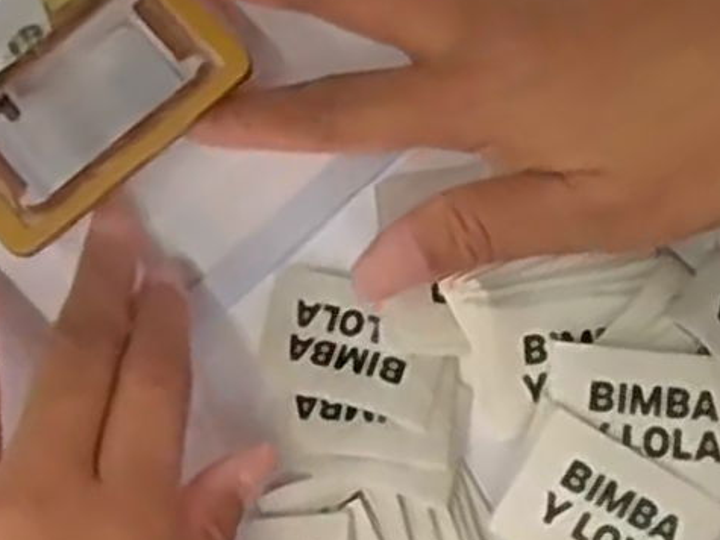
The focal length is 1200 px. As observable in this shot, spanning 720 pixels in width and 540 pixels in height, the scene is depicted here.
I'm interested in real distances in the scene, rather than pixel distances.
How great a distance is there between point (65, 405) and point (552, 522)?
0.116 meters

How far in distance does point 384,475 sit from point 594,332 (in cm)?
6.2

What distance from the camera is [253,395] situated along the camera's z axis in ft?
1.013

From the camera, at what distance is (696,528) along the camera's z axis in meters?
0.285

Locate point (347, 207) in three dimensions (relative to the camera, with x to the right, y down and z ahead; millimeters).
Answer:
(-3, -17, 320)

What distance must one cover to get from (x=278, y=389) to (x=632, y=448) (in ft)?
0.289

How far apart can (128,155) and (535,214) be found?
0.355ft

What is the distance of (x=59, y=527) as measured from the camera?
23.9 centimetres

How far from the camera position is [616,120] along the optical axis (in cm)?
26.5

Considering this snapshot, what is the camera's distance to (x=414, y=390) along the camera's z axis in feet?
0.971

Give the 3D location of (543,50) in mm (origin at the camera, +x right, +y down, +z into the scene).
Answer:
(42, -50, 276)

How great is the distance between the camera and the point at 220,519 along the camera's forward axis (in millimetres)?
273

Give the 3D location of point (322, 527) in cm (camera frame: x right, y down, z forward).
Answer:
(-0.9, 6.2, 28.8)

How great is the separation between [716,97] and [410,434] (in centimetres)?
10.6

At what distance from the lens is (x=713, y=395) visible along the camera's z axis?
287 mm

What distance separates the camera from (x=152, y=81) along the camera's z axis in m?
0.340

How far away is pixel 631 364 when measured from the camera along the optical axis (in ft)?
0.940
